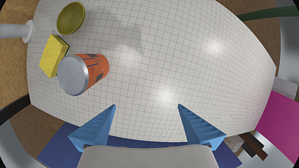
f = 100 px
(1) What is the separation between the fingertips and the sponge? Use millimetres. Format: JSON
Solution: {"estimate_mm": 271}
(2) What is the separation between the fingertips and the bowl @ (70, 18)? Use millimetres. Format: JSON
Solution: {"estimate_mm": 305}
